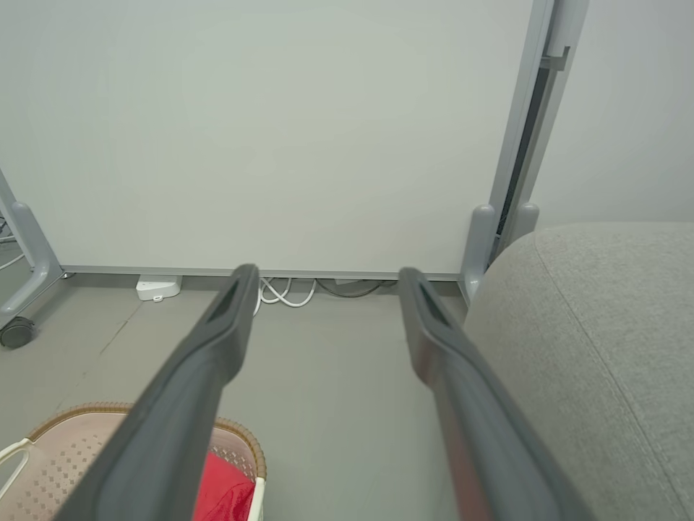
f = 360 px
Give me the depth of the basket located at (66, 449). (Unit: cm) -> 41.0 cm
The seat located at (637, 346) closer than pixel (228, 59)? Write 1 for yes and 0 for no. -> 1
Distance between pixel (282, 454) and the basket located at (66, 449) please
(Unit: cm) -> 28.1 cm
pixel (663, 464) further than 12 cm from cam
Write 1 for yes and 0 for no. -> 1
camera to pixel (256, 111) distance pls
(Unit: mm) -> 579 mm
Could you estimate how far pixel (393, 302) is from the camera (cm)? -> 80.7 cm
